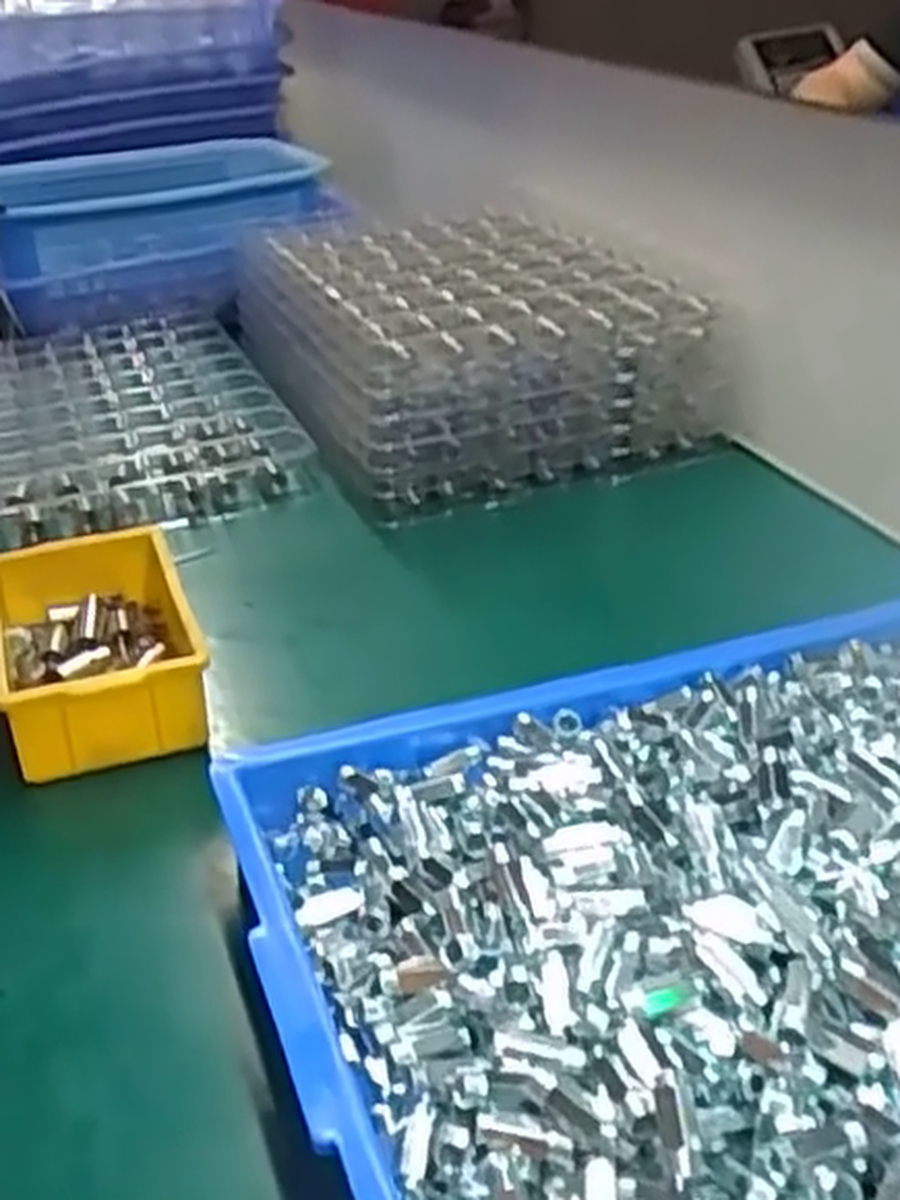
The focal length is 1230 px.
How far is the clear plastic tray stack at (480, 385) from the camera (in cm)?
92.9
